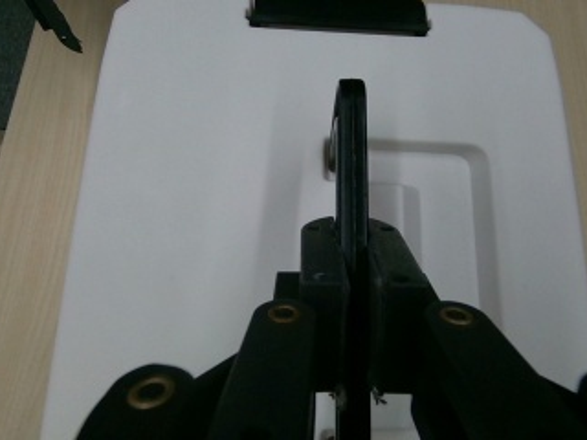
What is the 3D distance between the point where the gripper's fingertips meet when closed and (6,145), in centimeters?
30.7

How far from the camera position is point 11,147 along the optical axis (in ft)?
1.003

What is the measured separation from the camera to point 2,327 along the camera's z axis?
0.272m

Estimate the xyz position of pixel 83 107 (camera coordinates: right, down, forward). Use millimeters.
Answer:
(-164, -89, 316)

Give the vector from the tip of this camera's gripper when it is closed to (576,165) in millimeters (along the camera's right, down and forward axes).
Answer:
(223, -52, 210)

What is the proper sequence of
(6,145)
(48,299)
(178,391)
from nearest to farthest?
(178,391)
(48,299)
(6,145)

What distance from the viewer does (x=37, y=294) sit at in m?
0.278

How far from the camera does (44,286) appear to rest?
28.0 centimetres

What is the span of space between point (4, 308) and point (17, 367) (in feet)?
0.133

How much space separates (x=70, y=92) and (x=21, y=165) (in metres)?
0.069

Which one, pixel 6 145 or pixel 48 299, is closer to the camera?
pixel 48 299

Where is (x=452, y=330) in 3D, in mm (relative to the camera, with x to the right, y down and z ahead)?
(27, 19, 66)

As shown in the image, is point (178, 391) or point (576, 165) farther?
point (576, 165)

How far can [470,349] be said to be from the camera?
61 millimetres

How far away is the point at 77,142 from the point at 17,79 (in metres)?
0.995

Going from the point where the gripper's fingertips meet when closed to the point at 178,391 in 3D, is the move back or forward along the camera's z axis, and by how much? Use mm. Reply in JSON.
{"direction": "back", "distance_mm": 56}

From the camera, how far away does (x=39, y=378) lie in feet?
0.869

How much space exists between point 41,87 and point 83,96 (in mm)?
35

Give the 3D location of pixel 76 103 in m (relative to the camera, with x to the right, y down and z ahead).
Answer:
(-0.171, -0.092, 0.317)

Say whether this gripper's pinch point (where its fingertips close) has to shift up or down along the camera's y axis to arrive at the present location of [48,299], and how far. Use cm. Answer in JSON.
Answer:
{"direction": "down", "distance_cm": 4.8}

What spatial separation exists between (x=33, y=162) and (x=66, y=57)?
9.3 cm

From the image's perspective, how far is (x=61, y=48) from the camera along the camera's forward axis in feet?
1.085

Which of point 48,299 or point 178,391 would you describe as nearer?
point 178,391

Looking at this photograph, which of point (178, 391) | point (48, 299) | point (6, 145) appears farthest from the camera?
point (6, 145)

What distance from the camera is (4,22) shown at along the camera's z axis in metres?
1.113

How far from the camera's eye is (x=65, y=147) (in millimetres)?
307

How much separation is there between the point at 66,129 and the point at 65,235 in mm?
85
